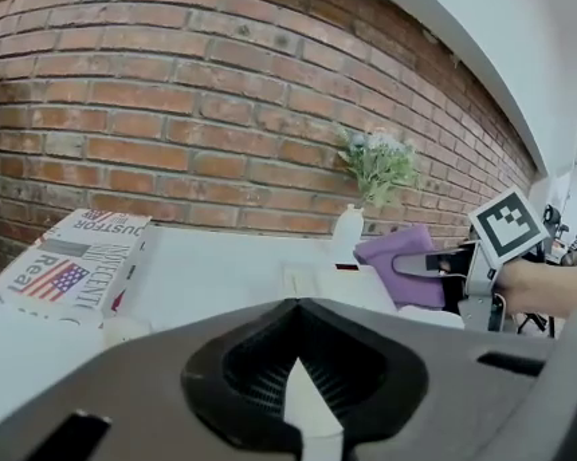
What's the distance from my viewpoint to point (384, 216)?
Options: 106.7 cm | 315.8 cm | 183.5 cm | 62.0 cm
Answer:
62.0 cm
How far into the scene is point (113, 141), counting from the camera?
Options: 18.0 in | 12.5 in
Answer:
12.5 in
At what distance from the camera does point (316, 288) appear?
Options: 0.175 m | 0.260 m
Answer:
0.260 m
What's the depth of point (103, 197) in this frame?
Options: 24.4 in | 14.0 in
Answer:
14.0 in
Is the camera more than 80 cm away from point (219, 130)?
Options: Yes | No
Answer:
No
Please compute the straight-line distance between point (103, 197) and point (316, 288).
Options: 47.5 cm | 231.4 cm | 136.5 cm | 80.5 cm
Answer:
47.5 cm
